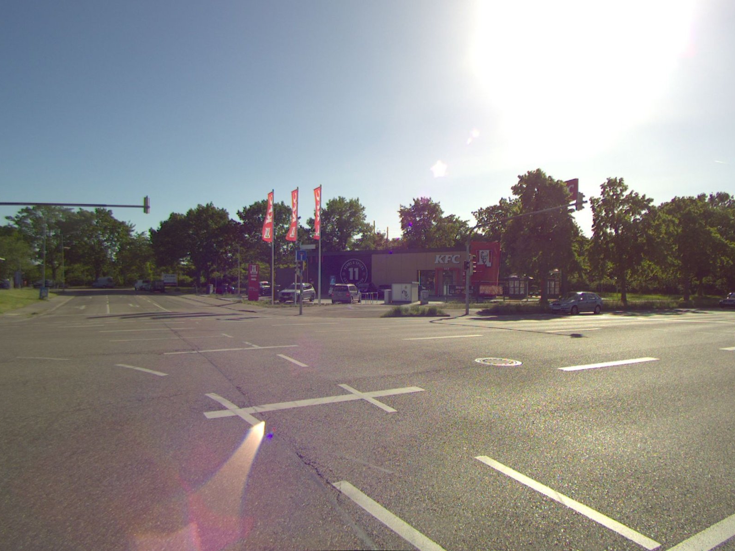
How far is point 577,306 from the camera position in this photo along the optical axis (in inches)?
1154

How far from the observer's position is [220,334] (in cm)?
1318

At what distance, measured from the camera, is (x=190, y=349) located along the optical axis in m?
9.81

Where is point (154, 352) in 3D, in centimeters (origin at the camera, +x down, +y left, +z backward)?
(148, 424, -899)

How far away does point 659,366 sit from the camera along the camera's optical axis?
8.17m

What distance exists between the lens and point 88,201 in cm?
2255

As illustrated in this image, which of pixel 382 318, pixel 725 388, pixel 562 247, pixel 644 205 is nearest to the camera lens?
pixel 725 388

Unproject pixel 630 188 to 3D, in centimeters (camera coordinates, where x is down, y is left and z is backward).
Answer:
(-846, -2651, -4560)

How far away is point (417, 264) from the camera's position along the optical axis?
53383 millimetres

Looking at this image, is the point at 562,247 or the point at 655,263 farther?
the point at 655,263

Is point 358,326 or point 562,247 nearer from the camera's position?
point 358,326

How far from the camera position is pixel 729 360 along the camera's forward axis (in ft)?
28.2

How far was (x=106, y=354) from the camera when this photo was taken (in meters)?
8.66

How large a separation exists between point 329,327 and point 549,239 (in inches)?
1085

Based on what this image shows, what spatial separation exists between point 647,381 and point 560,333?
6640mm

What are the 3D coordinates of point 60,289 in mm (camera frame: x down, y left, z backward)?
(1922, 44318, -65397)

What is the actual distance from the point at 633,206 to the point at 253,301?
3739 cm

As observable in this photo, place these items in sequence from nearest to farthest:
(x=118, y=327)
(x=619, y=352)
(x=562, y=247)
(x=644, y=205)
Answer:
(x=619, y=352), (x=118, y=327), (x=562, y=247), (x=644, y=205)

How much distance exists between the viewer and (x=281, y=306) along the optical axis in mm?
32100

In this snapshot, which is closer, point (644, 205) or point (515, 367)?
point (515, 367)

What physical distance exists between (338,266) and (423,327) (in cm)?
4149

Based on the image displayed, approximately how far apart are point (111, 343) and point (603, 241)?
45943mm

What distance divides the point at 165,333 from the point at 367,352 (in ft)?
23.8
